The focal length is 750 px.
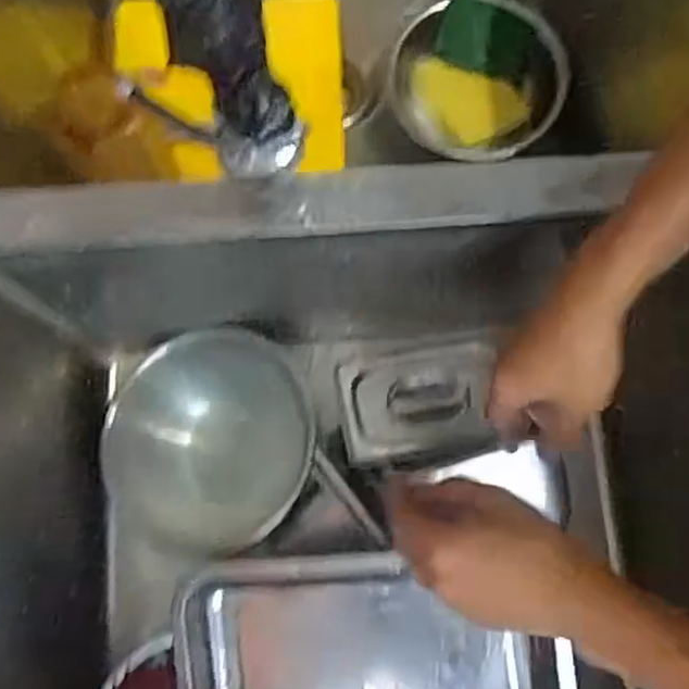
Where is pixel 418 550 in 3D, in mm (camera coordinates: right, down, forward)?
(44, 121, 449)

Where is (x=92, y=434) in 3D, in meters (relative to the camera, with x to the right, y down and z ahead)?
(-0.245, 0.087, 0.733)

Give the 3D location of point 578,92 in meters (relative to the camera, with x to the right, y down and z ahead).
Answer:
(0.294, -0.316, 0.938)

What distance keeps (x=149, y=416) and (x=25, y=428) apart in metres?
0.125

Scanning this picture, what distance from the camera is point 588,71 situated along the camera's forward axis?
93.1 centimetres

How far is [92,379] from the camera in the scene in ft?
2.413

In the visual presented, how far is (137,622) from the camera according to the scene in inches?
28.48

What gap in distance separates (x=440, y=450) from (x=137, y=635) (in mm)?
336

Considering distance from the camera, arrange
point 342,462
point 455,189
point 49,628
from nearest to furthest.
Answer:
1. point 455,189
2. point 49,628
3. point 342,462

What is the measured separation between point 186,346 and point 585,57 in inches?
24.46

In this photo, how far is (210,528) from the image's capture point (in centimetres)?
68.4

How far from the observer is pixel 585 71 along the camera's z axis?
931 millimetres

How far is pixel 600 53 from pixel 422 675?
74.4 cm

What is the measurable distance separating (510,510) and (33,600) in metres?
0.438

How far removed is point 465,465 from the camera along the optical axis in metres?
0.647

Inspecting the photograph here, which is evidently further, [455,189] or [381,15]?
[381,15]

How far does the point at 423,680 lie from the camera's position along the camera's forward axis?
26.08 inches

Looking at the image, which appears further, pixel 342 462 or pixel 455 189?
pixel 342 462

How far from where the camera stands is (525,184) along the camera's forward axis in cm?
48.2

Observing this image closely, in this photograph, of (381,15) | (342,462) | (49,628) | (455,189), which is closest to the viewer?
(455,189)

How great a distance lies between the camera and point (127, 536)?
25.74 inches

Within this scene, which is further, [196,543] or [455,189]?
[196,543]

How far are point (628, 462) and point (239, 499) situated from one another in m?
0.350
